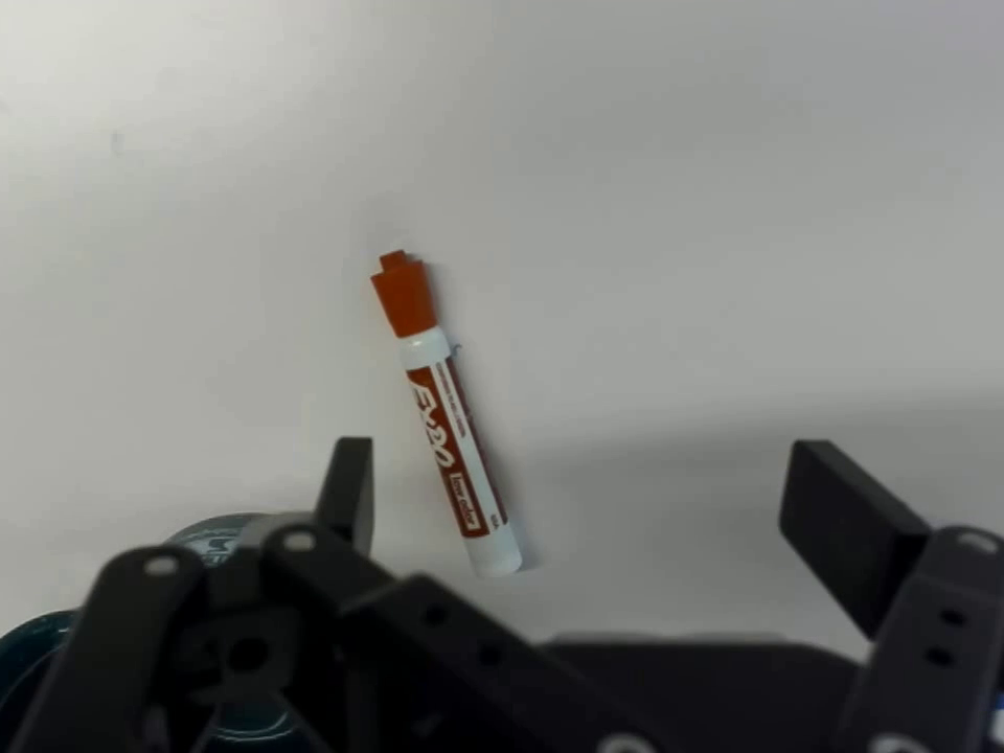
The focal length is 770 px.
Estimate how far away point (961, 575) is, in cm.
10.5
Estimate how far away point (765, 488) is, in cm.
28.6
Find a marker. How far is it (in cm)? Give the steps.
Location: (401, 283)
Endpoints: (391, 254), (499, 575)
Size in pixels = √((499 − 391)² + (575 − 254)²) = 339 px
True size ≈ 12.1 cm
Depth = focal length × true size ÷ size in pixels = 770 × 12.1 ÷ 339 = 27.5 cm
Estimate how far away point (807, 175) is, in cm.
26.2
